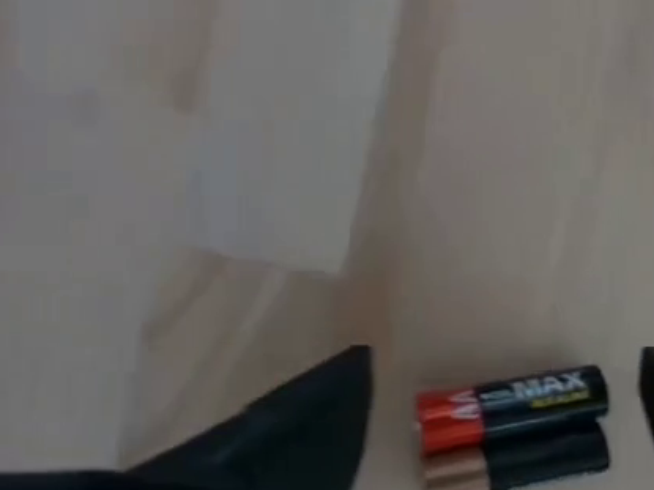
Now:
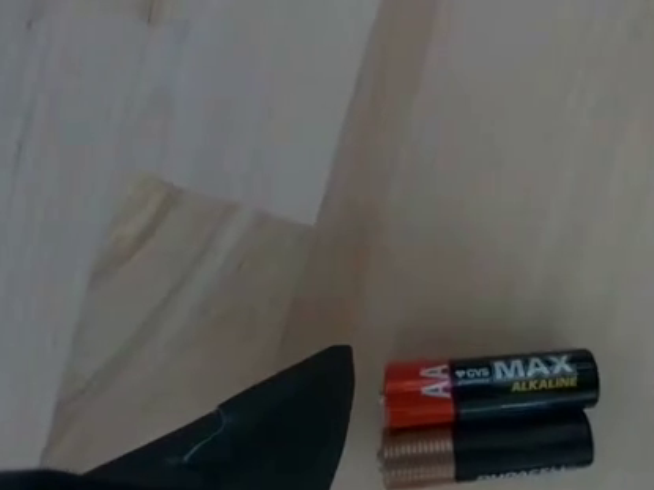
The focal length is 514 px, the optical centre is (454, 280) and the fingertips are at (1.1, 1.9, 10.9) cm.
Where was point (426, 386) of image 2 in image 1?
[455, 410]
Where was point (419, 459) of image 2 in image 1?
[456, 477]
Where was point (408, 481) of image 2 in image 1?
out of view
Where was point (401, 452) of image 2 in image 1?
[439, 473]
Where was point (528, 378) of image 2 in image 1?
[545, 395]
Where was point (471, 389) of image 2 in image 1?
[496, 410]
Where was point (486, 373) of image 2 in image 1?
[507, 394]
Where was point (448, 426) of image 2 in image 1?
[478, 444]
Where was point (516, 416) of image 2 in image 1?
[537, 430]
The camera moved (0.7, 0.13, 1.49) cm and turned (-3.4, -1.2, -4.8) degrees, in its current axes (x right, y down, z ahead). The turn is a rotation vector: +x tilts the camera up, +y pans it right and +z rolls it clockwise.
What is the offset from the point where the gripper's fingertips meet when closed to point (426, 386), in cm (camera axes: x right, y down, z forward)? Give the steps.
Match in image 1: (455, 410)
Lens distortion: small
Corrected for the turn = (455, 410) rotated by (3.4, 1.2, 4.8) degrees = (456, 378)
Disparity in x = 456 − 426 = 30 px
Pixels from centre = 456 − 454 = 2 px
Depth = (focal length × move right − pixels from centre × move ahead) ÷ disparity = (514 × 0.7 − 2 × 1.49) ÷ 30 = (359.8 − 2.98) ÷ 30 = 356.82 ÷ 30 = 11.9 cm
Right of the camera = (x − centre x) × depth ÷ focal length = (426 − 454) × 11.9 ÷ 514 = -0.6 cm
Down from the camera = (y − centre y) × depth ÷ focal length = (386 − 280) × 11.9 ÷ 514 = 2.5 cm
From the fingertips = (right, down, depth) − fingertips = (-0.6, 2.5, 11.9) − (1.1, 1.9, 10.9) = (-1.7, 0.6, 1.0) cm
Between the fingers? maybe
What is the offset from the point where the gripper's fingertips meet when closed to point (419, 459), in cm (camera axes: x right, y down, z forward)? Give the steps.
Match in image 1: (456, 477)
Lens distortion: small
Corrected for the turn = (456, 477) rotated by (3.4, 1.2, 4.8) degrees = (452, 443)
Disparity in x = 452 − 419 = 33 px
Pixels from centre = 452 − 454 = -2 px
Depth = (focal length × move right − pixels from centre × move ahead) ÷ disparity = (514 × 0.7 − (-2) × 1.49) ÷ 33 = (359.8 − (-2.98)) ÷ 33 = 362.78 ÷ 33 = 11.0 cm
Right of the camera = (x − centre x) × depth ÷ focal length = (419 − 454) × 11.0 ÷ 514 = -0.7 cm
Down from the camera = (y − centre y) × depth ÷ focal length = (459 − 280) × 11.0 ÷ 514 = 3.8 cm
From the fingertips = (right, down, depth) − fingertips = (-0.7, 3.8, 11.0) − (1.1, 1.9, 10.9) = (-1.8, 1.9, 0.1) cm
Between the fingers? no
